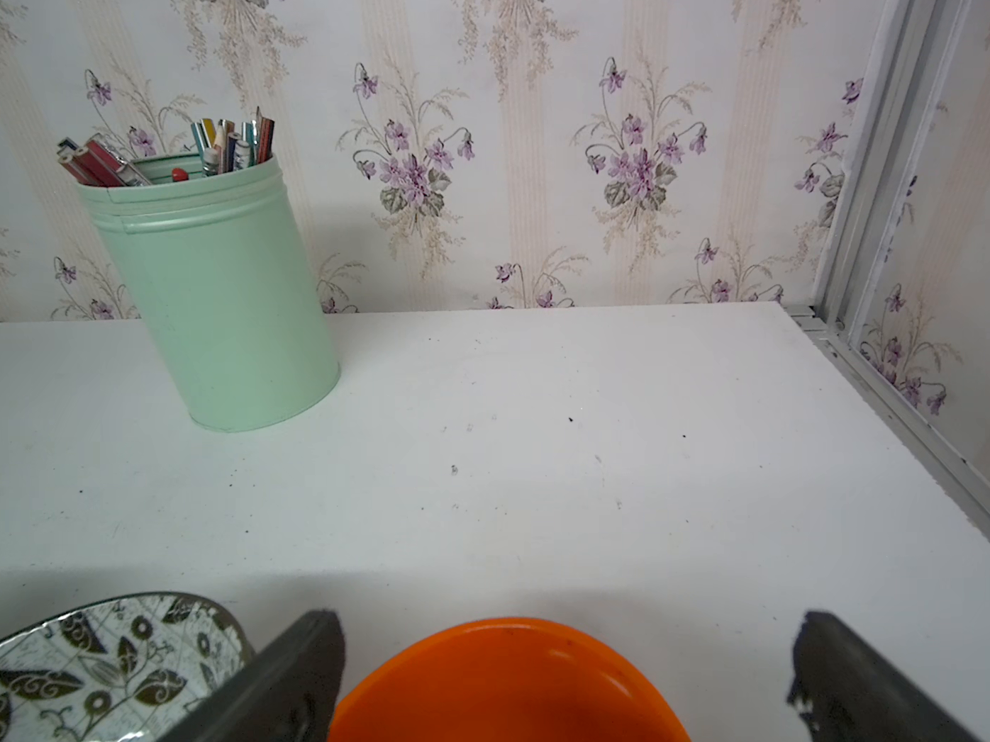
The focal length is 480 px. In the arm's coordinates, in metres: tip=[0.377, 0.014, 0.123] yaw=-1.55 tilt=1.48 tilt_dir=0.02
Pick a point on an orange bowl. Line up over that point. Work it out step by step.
Orange bowl: at (508, 716)
Where the gripper would land: below the image
Error right in the image ~ -0.018 m
Error up in the image ~ 0.022 m
Image right, in the arm's axes = (cos(yaw), sin(yaw)) = (cos(-1.55), sin(-1.55)) = (0.021, -1.000)
Image up, in the arm's axes = (-sin(yaw), cos(yaw)) = (1.000, 0.021)
Move = error right * image right + error up * image up = -0.018 * (0.021, -1.000) + 0.022 * (1.000, 0.021) = (0.022, 0.018) m
Target = tip + move = (0.377, 0.014) + (0.022, 0.018) = (0.399, 0.032) m
Distance to move = sqrt(0.022**2 + 0.018**2) = 0.028 m
Lined up already (within 0.02 m)? 0.028 >= 0.02, so no
